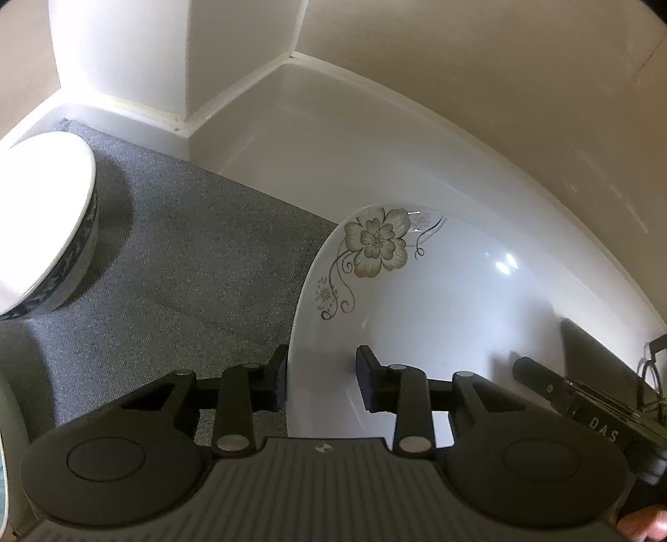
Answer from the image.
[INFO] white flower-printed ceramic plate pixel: 438,300
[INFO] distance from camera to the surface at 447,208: 26.7 cm
